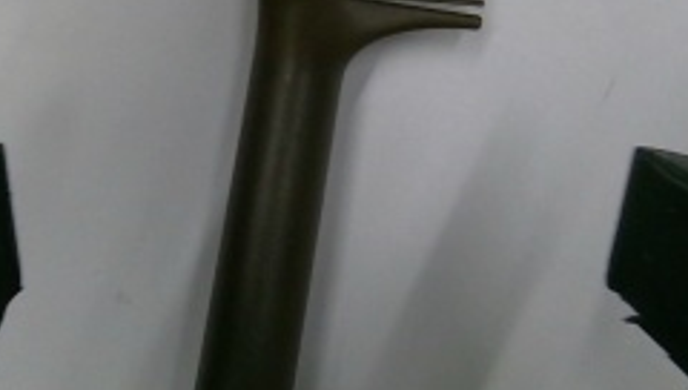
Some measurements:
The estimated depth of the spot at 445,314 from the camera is 12.8 centimetres.
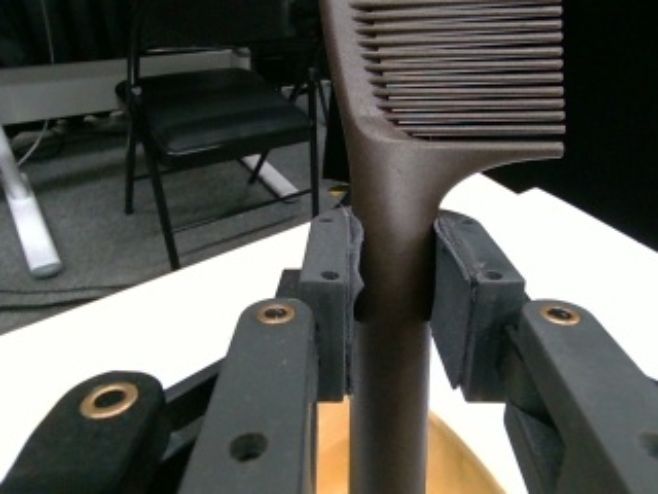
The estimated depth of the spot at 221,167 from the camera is 169.9 centimetres.
